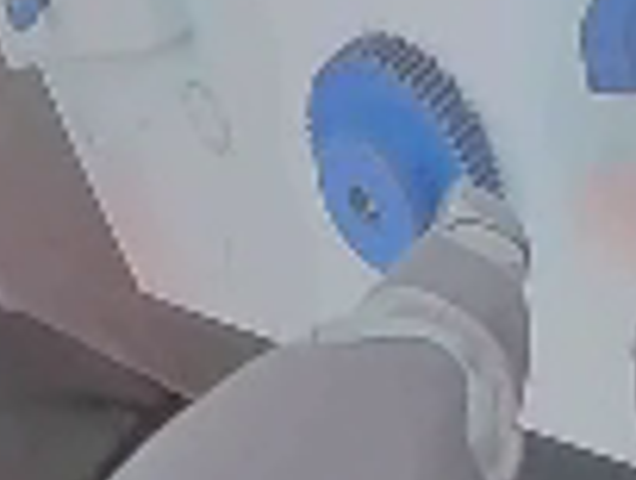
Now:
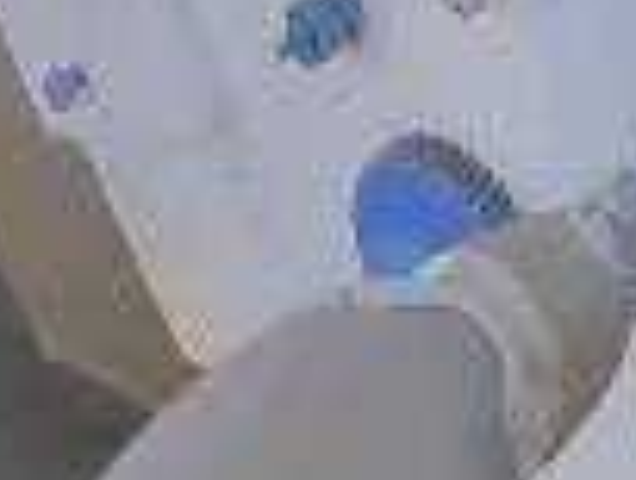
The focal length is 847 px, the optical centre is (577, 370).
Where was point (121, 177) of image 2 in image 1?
[78, 101]
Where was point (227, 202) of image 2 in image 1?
[184, 118]
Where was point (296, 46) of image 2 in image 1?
out of view
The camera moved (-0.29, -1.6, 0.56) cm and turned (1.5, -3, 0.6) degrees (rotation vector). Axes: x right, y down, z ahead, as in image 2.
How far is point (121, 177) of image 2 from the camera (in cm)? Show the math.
In image 1: (78, 101)
Lens distortion: too large to triangulate
Depth ≈ 33.8 cm
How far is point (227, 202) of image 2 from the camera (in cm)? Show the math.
In image 1: (184, 118)
Lens distortion: too large to triangulate
Depth ≈ 28.6 cm
